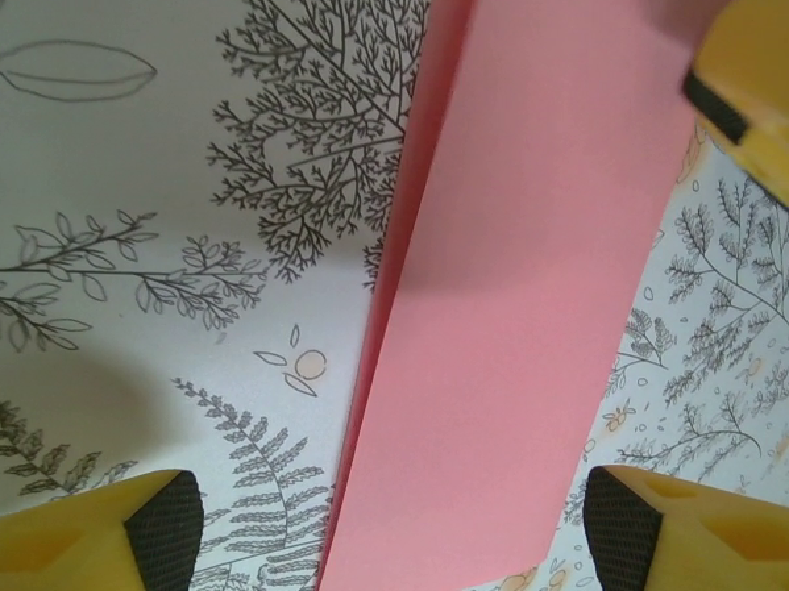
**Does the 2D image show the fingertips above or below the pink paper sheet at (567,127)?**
Below

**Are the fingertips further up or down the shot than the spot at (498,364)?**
Down

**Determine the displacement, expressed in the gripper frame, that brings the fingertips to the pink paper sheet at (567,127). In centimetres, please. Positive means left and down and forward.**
(-4.4, -5.6, 6.4)

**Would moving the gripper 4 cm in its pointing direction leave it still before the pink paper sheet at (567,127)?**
Yep

